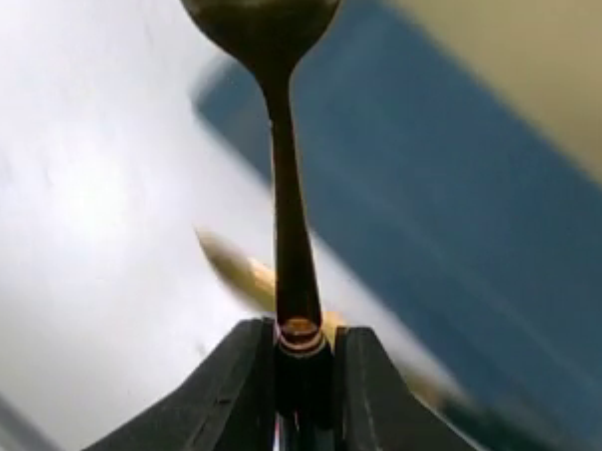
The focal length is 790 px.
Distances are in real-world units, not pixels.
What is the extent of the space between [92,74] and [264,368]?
23.2cm

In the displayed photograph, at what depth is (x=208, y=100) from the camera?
12.44 inches

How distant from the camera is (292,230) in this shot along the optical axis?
137 millimetres

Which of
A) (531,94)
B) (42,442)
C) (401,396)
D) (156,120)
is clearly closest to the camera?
(401,396)

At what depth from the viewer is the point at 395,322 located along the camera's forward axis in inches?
12.25

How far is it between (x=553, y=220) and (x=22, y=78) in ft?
0.735

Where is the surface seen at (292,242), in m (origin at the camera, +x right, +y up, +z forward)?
(-0.001, -0.003, 0.136)

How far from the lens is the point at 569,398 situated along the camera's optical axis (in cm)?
29.8

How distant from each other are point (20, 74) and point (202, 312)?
0.126 m

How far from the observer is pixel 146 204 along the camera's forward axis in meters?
0.330

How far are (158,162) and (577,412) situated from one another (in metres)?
0.195

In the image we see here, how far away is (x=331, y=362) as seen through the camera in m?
0.136

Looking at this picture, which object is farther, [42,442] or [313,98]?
[42,442]

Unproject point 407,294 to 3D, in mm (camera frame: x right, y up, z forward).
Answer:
(42, -27, 308)

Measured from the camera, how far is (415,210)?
302 mm

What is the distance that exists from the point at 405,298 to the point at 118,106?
0.462ft

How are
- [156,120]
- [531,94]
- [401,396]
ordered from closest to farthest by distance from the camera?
1. [401,396]
2. [531,94]
3. [156,120]

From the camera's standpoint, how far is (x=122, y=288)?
33.8 cm

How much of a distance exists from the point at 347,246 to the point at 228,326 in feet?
0.204

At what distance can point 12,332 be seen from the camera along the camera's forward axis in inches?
13.95

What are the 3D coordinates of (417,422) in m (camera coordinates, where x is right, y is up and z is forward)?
(0.014, -0.024, 0.094)

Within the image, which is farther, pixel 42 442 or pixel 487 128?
pixel 42 442

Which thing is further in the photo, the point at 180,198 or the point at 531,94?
the point at 180,198
